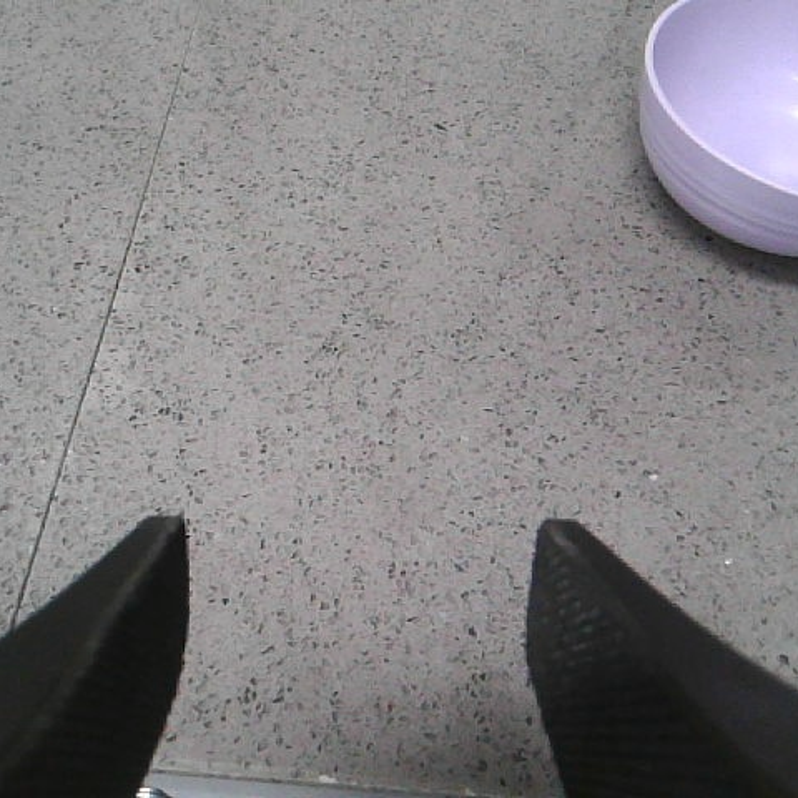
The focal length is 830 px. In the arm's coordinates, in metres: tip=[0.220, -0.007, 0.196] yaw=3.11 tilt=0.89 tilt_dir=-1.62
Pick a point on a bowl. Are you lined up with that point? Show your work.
Bowl: at (770, 95)
Going straight down, the gripper lands at: (341, 717)
Gap right in the image ≈ 0.187 m
Gap up in the image ≈ 0.259 m
Image right, in the arm's axes = (cos(yaw), sin(yaw)) = (cos(3.11), sin(3.11)) = (-1.000, 0.032)
Image up, in the arm's axes = (-sin(yaw), cos(yaw)) = (-0.032, -1.000)
Move = gap right * image right + gap up * image up = 0.187 * (-1.000, 0.032) + 0.259 * (-0.032, -1.000) = (-0.195, -0.253) m
Goal = tip + move = (0.220, -0.007) + (-0.195, -0.253) = (0.025, -0.260) m
Length of the move = sqrt((-0.195)^2 + (-0.253)^2) = 0.319 m
Lined up (within 0.02 m)? 0.319 >= 0.02, so no
